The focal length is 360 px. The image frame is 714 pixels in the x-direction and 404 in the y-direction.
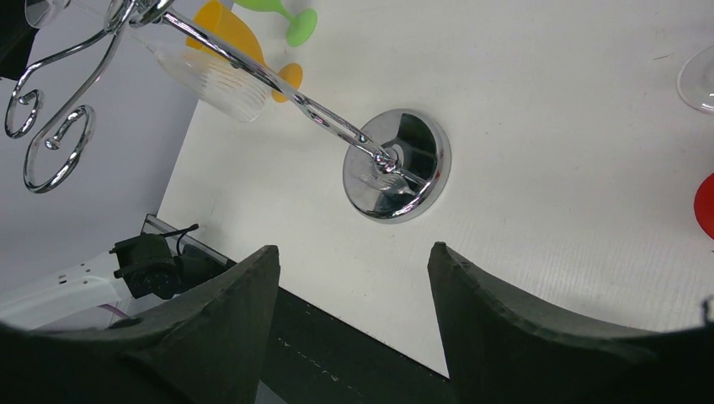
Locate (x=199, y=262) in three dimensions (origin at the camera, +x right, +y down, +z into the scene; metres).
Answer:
(-0.272, 0.099, 0.626)

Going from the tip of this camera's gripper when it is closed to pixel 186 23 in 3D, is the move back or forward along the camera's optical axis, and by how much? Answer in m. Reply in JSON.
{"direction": "forward", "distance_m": 0.072}

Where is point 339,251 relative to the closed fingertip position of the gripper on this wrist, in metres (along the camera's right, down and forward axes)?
(-0.022, 0.044, 0.337)

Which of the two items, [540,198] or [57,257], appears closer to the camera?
[540,198]

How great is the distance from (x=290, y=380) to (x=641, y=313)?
0.402 metres

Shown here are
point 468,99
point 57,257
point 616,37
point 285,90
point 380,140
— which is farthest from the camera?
point 57,257

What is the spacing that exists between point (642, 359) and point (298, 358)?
0.493 meters

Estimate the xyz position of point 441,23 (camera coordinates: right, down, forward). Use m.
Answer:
(0.111, -0.237, 0.474)

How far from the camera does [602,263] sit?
1.029 feet

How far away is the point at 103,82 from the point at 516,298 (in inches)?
34.23

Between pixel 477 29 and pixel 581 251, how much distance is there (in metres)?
0.286

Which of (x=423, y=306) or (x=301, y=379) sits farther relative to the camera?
(x=301, y=379)

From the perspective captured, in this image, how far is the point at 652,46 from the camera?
1.077 ft

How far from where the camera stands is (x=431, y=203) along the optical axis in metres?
0.419

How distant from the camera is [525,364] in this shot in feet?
0.213

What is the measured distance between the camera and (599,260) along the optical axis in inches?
12.41

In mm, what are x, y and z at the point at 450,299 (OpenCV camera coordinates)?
(30, 30, 116)

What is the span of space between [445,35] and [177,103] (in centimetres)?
64.0

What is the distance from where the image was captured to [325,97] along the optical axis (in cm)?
57.4

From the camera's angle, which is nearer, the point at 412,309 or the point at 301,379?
the point at 412,309

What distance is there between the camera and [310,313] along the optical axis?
0.492 metres

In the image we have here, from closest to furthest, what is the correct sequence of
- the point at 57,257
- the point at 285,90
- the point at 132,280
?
the point at 285,90
the point at 132,280
the point at 57,257

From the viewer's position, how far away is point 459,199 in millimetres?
404

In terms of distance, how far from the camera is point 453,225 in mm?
402

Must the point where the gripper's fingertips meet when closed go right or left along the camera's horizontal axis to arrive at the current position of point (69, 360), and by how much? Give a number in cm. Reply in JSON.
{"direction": "left", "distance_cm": 3.4}

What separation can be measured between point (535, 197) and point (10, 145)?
2.782 ft

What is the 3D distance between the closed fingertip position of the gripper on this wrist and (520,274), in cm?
26.1
